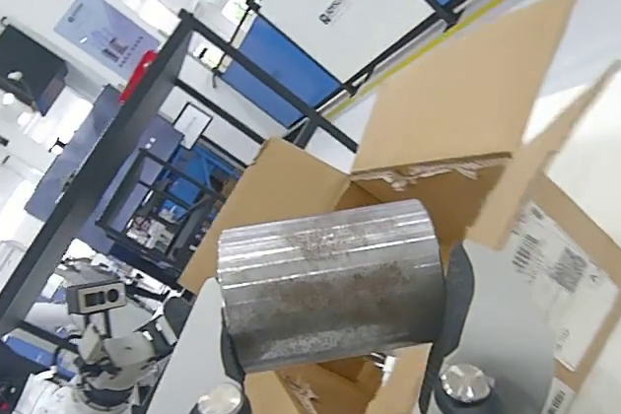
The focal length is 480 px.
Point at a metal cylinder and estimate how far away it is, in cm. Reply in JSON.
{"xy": [346, 283], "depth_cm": 10.8}
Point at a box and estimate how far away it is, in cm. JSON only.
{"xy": [443, 139], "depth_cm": 41.0}
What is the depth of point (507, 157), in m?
0.325
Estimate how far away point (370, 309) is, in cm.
11.0
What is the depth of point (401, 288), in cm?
10.8
